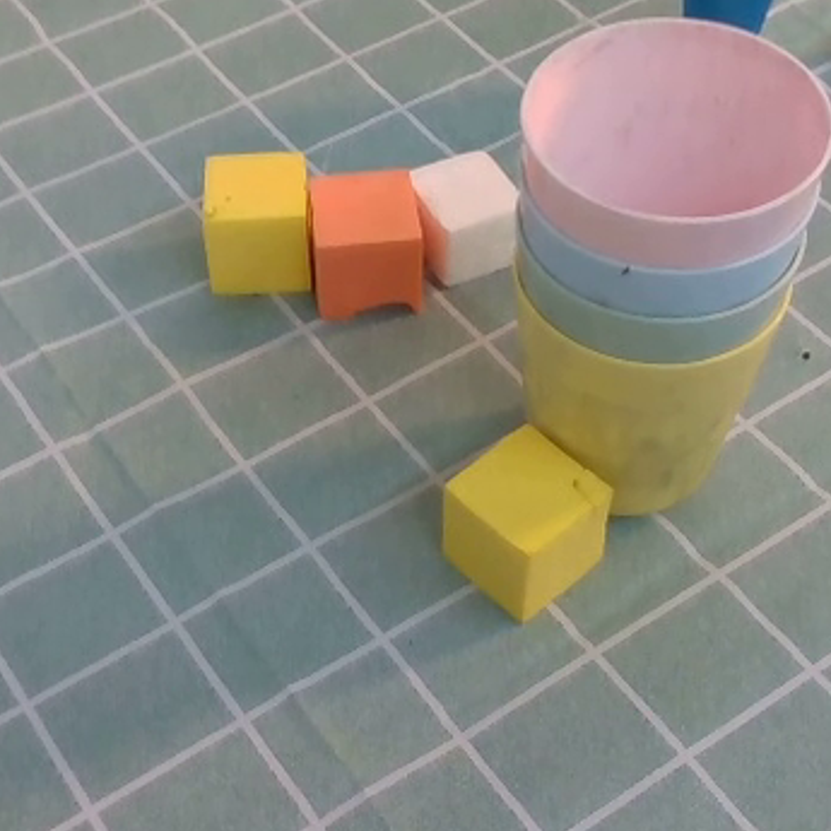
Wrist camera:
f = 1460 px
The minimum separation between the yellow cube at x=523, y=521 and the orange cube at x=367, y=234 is 93 mm.
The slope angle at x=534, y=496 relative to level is 1 degree.
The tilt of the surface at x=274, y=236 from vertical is 1 degree.
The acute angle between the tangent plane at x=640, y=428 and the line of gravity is 9 degrees.
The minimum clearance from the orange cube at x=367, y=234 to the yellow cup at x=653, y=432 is 84 mm.
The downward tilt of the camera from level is 48 degrees.
